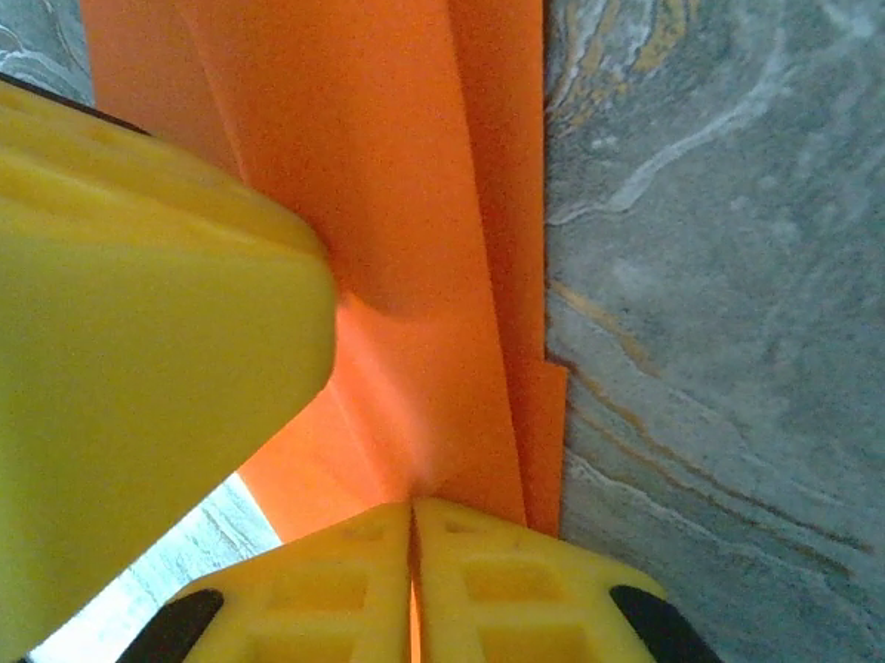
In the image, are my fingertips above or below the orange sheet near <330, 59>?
Below.
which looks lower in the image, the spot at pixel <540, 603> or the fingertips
The spot at pixel <540, 603>.
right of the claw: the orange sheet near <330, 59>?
No.
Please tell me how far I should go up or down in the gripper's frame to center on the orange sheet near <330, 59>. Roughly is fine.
Up: 7 cm.
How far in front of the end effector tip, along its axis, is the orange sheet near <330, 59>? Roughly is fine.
About 1 cm.
